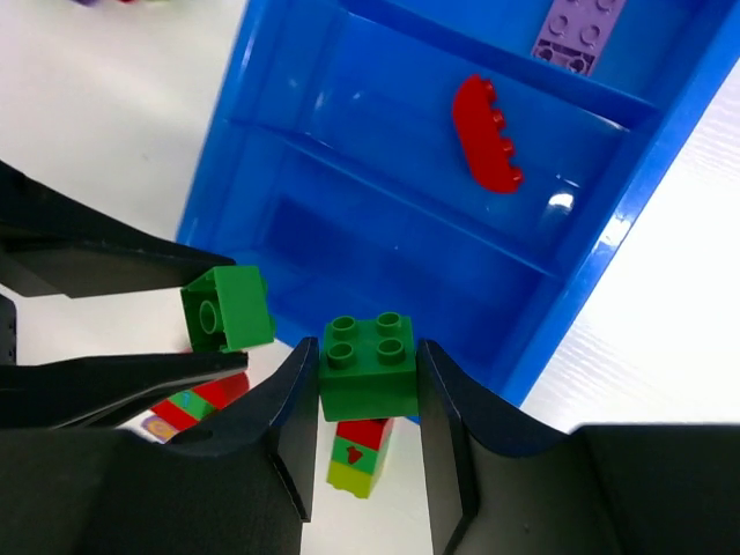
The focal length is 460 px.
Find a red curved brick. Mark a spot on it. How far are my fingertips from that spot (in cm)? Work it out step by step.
Where the fingertips would meet: at (369, 349), depth ~ 14.9 cm
Red curved brick: at (486, 133), depth ~ 23.5 cm
Forward = object depth - fingertip depth = 23.5 - 14.9 = 8.6 cm
Right of the fingertips ~ 5.9 cm
Down from the fingertips ~ -9.9 cm
Straight-line distance = sqrt(forward**2 + right**2 + down**2) = sqrt(8.6**2 + 5.9**2 + (-9.9)**2) = 14.4 cm
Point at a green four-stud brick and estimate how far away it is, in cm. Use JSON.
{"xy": [370, 364], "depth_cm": 14.2}
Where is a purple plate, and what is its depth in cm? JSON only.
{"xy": [575, 30], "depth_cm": 22.3}
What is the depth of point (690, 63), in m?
0.175
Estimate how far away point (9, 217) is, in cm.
11.8
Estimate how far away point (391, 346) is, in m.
0.148
